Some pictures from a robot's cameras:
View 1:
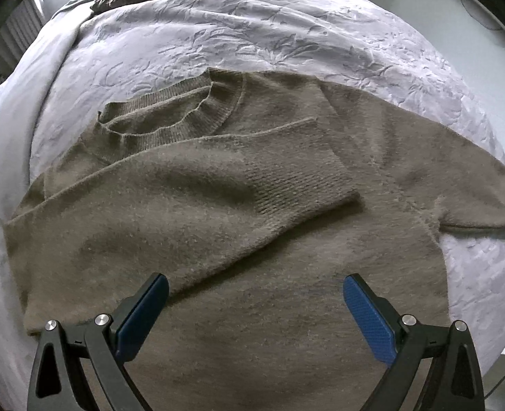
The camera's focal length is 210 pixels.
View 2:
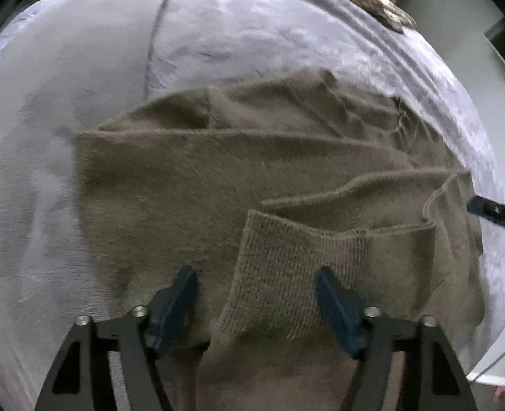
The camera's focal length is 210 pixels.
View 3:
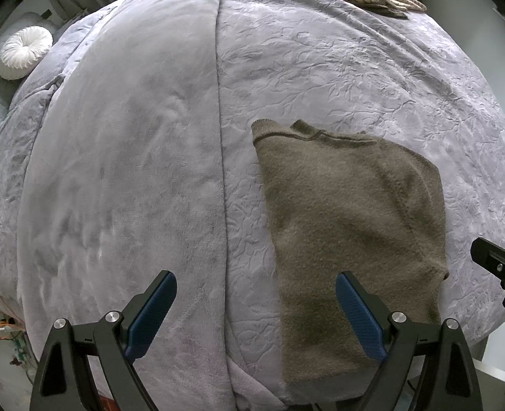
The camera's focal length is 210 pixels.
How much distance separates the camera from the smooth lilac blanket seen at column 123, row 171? 0.25 metres.
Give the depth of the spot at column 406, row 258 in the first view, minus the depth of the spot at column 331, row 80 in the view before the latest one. -0.04 metres.
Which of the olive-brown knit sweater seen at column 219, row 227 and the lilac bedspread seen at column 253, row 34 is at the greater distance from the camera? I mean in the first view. The lilac bedspread.
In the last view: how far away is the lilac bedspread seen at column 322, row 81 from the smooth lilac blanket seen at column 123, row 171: 0.33 metres.
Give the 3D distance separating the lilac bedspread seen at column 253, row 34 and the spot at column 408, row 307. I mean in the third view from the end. 0.33 metres.
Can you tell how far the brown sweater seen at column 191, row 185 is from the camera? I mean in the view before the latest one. 0.12 metres.
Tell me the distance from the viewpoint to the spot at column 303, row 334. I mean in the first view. 0.12 metres.
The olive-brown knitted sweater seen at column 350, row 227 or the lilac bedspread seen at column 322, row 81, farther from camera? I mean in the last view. The lilac bedspread.
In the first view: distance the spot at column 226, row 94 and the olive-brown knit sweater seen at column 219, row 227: 0.12 metres.
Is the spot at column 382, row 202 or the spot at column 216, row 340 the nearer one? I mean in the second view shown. The spot at column 216, row 340.
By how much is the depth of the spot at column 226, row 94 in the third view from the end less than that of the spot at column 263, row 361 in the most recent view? 0.03 metres.
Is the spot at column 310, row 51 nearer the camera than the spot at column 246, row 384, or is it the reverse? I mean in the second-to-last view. The spot at column 246, row 384.
